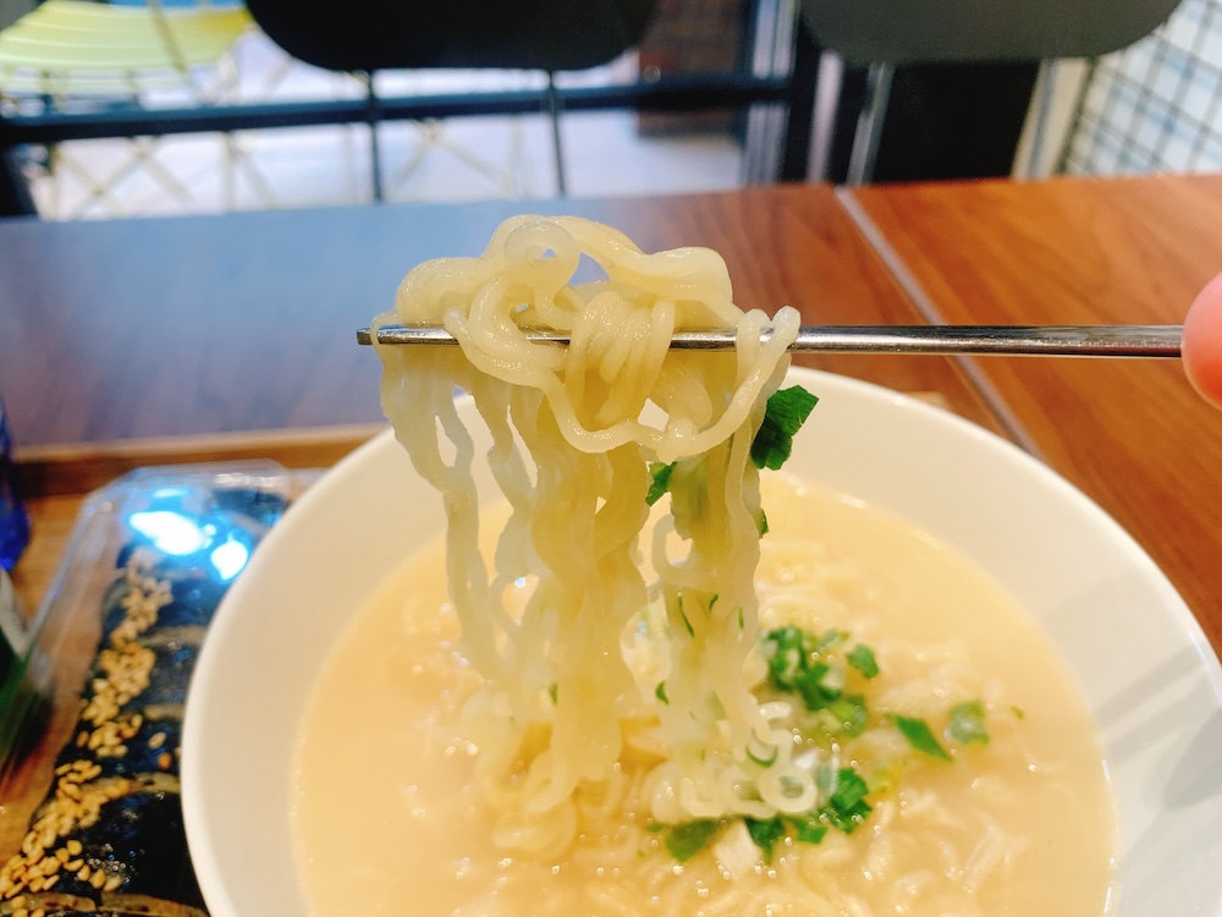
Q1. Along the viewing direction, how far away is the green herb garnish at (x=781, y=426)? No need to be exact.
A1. about 227mm

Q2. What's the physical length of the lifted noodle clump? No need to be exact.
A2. about 111mm

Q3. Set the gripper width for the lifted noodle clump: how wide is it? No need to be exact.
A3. about 58mm

